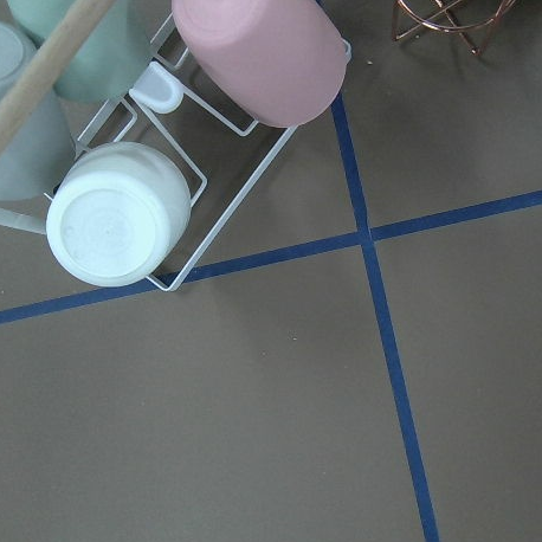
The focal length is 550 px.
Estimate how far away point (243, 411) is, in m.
0.408
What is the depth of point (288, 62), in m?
0.289
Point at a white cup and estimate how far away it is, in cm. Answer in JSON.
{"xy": [122, 205], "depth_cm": 25.9}
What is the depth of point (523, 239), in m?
0.390
